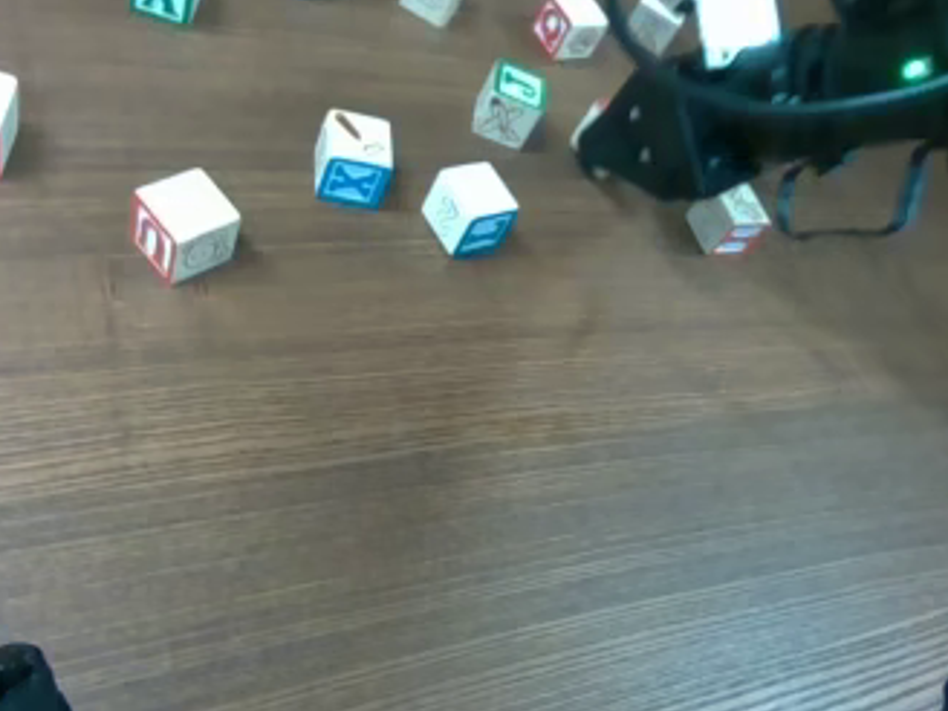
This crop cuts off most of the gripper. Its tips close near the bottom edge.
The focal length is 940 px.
- How far to the side of the end effector does the blue-printed cube seen at (x=354, y=166) lie, in inches?
- Left by 2.9 in.
- Along the gripper's forward direction, how far do the fingertips have left to the blue-printed cube seen at (x=354, y=166), in inches?
- 13.8 in.
